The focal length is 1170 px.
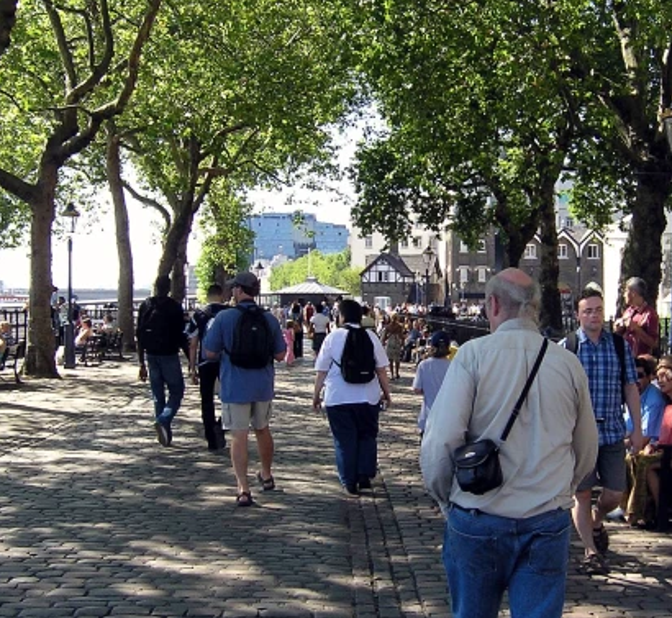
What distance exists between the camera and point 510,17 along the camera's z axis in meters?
17.5

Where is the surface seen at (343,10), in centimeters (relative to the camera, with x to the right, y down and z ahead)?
(12, -495, 1945)

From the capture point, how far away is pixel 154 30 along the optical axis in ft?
87.3

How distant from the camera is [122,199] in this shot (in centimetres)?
3684

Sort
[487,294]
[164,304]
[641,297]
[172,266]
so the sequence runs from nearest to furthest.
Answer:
[487,294]
[641,297]
[164,304]
[172,266]

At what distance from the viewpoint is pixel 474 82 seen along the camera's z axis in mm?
20199

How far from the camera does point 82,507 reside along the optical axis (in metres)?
9.74

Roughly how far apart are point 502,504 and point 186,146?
36.9m

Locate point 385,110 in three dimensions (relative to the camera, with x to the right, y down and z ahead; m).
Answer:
(0.97, -3.89, 23.05)

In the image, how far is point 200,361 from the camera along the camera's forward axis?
13361 millimetres

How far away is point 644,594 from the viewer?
705 centimetres

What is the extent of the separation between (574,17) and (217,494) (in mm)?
10632

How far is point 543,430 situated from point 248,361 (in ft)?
19.1

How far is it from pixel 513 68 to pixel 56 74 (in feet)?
50.2

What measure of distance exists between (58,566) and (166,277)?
5.49 m

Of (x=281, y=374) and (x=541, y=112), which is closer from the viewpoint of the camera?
(x=541, y=112)

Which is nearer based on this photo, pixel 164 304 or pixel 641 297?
pixel 641 297

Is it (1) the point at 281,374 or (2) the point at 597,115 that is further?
(1) the point at 281,374

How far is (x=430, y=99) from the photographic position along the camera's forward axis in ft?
63.9

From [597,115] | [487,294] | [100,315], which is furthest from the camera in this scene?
[100,315]

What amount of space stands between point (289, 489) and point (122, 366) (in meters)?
22.3

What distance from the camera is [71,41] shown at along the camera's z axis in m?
28.9

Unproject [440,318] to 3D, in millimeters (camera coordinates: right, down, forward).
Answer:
(2956, 281, 33565)
